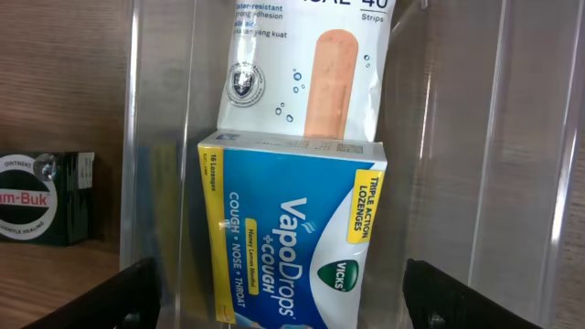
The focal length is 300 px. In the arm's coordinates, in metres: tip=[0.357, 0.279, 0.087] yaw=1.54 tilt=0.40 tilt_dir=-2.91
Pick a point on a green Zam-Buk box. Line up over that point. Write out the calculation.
Green Zam-Buk box: pixel (46, 178)
Where the gripper would land: (299, 238)
Gap right in the picture ≈ -0.165 m
Gap up in the picture ≈ 0.020 m
Picture right, in the arm's axes = (cos(yaw), sin(yaw)) = (cos(1.54), sin(1.54)) = (0.031, 1.000)
Picture up, in the arm's axes = (-sin(yaw), cos(yaw)) = (-1.000, 0.031)
Move = gap right × picture right + gap up × picture up = -0.165 × (0.031, 1.000) + 0.020 × (-1.000, 0.031) = (-0.025, -0.164) m
Goal = tip + move = (0.357, 0.279) + (-0.025, -0.164) = (0.332, 0.115) m
Distance to move = √((-0.025)² + (-0.164)²) = 0.166 m
Already lined up (within 0.02 m)? 0.166 ≥ 0.02, so no
